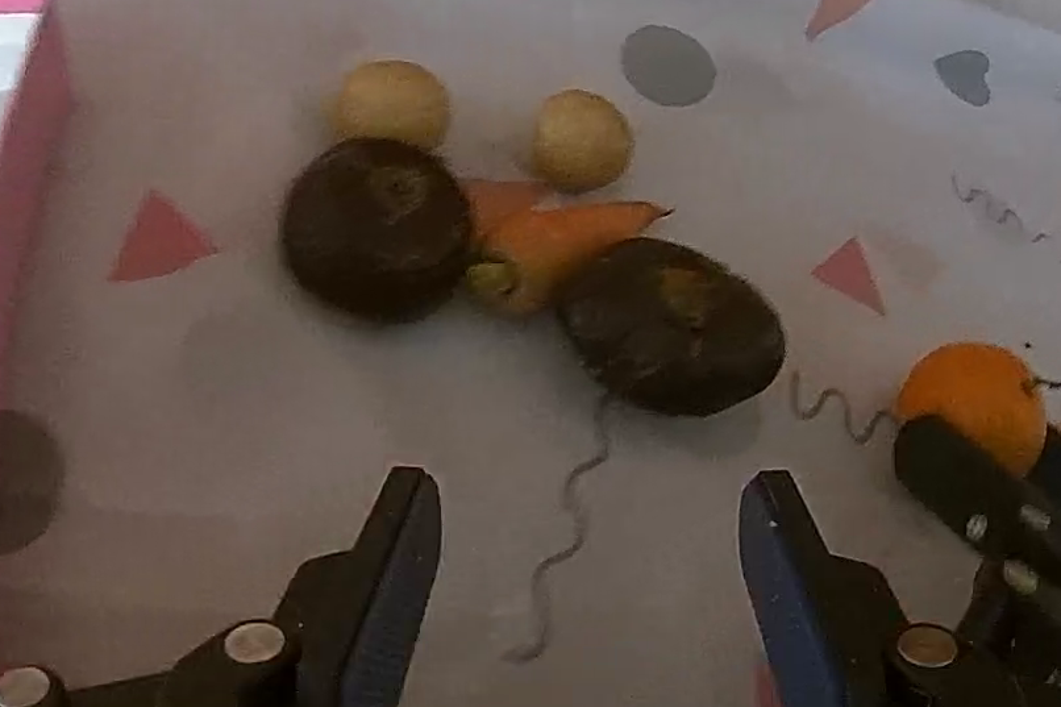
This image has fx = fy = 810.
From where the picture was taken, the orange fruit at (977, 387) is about 178 mm away.
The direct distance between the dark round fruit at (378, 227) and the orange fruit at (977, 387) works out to 143 mm.
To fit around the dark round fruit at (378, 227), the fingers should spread 40 mm.
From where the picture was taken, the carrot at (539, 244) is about 177 mm away.
